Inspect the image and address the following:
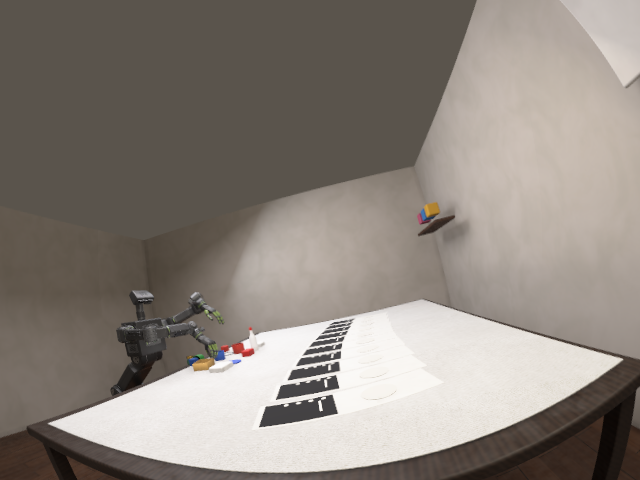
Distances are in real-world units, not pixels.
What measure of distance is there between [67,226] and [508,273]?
5.176 meters

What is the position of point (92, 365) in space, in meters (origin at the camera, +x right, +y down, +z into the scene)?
(-3.110, 1.716, 2.713)

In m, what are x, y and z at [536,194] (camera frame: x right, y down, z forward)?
(1.328, -0.279, 1.366)

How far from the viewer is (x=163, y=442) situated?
1.788 feet

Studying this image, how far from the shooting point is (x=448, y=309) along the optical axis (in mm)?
1751

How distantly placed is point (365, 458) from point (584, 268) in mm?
1459

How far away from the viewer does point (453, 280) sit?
3418 mm

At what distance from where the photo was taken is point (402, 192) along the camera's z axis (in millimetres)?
4027

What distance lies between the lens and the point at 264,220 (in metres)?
4.279

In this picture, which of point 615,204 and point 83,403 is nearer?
point 615,204

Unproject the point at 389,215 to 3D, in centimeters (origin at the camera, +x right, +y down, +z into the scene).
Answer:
(100.8, -35.5, 401.0)

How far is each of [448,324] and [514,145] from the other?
1.213 m

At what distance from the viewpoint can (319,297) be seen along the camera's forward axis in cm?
399.6

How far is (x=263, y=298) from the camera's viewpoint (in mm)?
4113

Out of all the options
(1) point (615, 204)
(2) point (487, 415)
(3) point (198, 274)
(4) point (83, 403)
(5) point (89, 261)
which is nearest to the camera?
(2) point (487, 415)

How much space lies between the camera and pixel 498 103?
1.471 m

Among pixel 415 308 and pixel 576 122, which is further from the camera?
pixel 415 308

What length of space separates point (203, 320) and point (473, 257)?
13.075 feet

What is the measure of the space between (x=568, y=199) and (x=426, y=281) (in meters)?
2.851

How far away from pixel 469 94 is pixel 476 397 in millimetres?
2136

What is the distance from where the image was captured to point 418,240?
389.8cm

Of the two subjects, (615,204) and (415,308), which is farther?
(415,308)

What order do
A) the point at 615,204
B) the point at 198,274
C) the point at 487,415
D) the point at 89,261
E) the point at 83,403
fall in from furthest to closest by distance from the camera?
1. the point at 198,274
2. the point at 89,261
3. the point at 83,403
4. the point at 615,204
5. the point at 487,415
